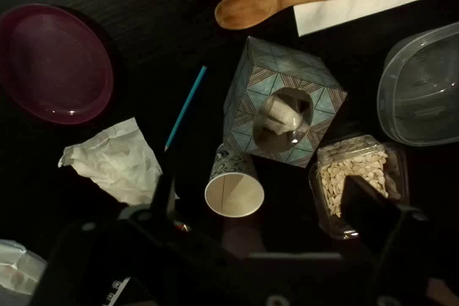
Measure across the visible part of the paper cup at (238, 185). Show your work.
True size ≈ 8.4 cm
Edges: (210, 176), (264, 194)
Apparent size = √((264 - 210)² + (194 - 176)²) = 57 px
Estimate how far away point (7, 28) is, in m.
0.468
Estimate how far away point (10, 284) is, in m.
0.420
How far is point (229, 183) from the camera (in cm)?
53.5
